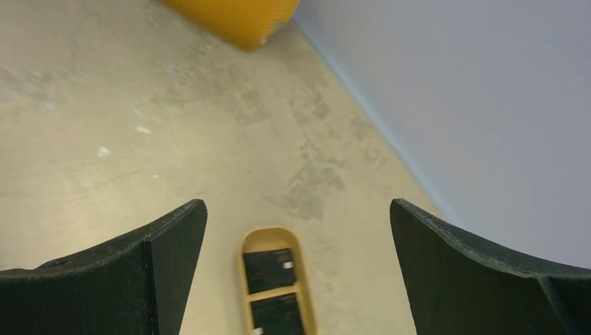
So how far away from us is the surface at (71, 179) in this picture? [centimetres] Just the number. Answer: 44.7
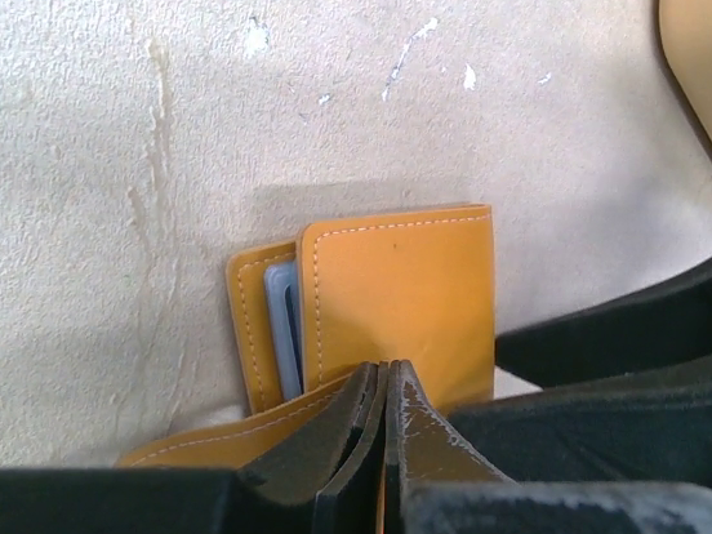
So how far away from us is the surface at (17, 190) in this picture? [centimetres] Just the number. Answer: 12.1
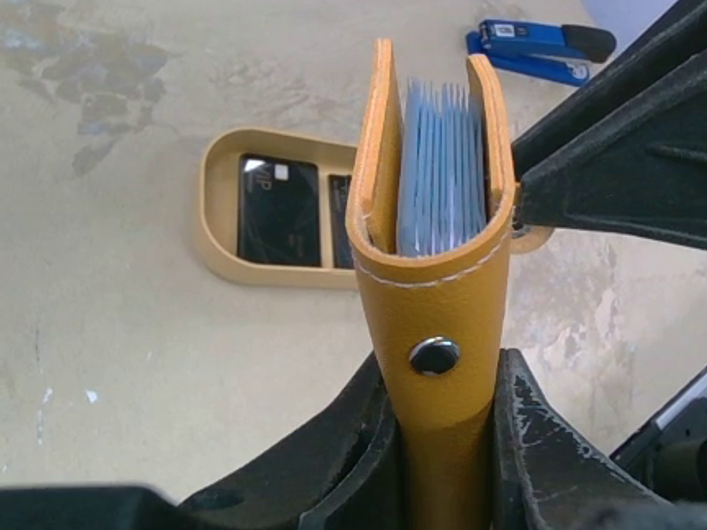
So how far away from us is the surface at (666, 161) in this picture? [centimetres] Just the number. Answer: 16.0
